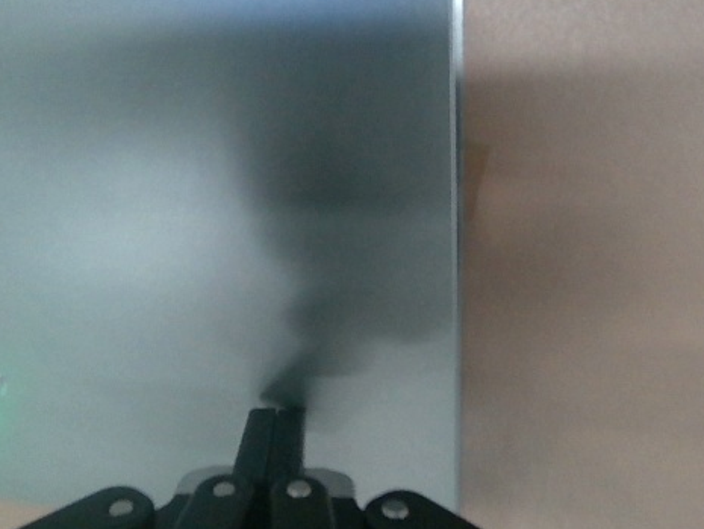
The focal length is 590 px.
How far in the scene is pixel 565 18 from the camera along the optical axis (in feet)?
0.489

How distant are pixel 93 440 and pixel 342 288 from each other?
0.409 feet

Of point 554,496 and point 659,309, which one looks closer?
point 659,309

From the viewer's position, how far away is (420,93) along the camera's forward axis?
6.09 inches

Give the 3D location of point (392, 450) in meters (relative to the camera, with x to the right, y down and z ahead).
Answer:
(0.013, 0.063, 0.202)

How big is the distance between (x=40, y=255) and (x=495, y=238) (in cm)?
15.3

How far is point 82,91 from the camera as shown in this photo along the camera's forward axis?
173 mm

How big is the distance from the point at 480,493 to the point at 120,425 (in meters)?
0.134

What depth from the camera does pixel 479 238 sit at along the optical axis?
0.176 metres

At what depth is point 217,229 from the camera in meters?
0.182

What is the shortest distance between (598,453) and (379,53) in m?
0.143

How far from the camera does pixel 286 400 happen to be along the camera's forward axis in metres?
0.201

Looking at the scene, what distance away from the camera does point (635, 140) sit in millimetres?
157

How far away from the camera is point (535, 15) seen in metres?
0.150

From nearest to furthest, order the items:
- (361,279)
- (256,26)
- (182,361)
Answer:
(256,26)
(361,279)
(182,361)

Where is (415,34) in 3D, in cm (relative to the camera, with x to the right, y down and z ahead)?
(1.6, -5.9, 14.9)

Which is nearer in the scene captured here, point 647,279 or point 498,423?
point 647,279

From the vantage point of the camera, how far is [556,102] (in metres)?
0.157

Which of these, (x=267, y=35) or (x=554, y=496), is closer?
(x=267, y=35)

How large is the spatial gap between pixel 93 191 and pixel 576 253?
0.494 feet

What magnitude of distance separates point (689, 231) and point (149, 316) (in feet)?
0.550

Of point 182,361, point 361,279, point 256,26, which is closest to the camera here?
point 256,26

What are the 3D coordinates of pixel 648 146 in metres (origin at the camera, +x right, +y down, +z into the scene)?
(0.078, -0.031, 0.157)
